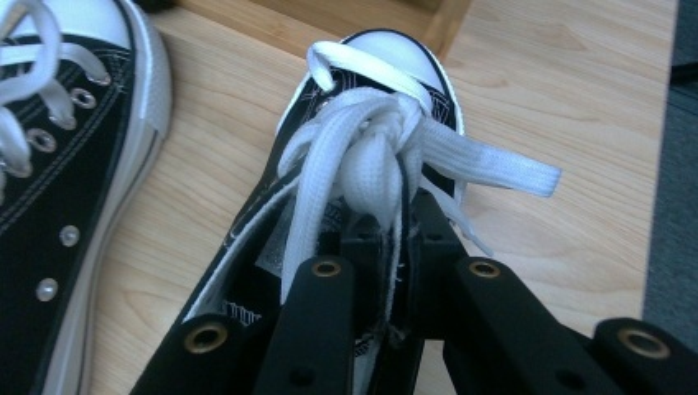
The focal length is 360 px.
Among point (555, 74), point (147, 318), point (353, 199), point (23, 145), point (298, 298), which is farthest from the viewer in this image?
point (555, 74)

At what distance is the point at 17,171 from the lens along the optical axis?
5.05 inches

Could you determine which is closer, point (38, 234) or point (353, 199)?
point (353, 199)

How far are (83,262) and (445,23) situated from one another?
0.844ft

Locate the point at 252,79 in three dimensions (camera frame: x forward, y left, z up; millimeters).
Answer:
(233, 62, 77)

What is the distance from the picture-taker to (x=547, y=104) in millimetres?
243

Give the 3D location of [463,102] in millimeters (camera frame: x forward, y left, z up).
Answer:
(237, -76, 63)

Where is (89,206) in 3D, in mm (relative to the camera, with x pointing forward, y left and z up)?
(156, 114, -4)

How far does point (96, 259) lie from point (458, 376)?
0.171m

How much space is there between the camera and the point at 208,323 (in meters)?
0.060

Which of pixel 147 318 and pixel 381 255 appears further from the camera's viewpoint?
pixel 147 318

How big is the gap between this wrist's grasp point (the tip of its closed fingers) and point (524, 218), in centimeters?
13.4

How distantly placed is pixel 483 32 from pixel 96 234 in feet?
0.905

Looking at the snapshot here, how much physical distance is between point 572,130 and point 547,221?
0.072m

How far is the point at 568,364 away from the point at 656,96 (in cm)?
29.5

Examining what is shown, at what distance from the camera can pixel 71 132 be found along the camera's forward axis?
154 mm

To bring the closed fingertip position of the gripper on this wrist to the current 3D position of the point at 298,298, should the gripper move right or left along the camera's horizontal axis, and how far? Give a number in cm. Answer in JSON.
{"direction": "left", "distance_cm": 1.8}

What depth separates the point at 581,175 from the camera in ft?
0.732

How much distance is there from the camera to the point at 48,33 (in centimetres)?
13.4

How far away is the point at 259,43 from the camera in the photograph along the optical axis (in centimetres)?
24.6

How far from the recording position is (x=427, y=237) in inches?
3.17

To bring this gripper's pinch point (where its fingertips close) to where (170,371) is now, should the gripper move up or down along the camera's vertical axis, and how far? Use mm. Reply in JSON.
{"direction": "down", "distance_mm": 18}

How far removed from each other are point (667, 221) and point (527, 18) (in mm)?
1042

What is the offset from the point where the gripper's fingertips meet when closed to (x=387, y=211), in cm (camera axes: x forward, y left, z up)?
(-2.3, -0.1, 0.3)

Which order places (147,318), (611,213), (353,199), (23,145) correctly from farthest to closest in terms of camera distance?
(611,213), (147,318), (23,145), (353,199)

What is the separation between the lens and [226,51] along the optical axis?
24.1cm

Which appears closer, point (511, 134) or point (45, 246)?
point (45, 246)
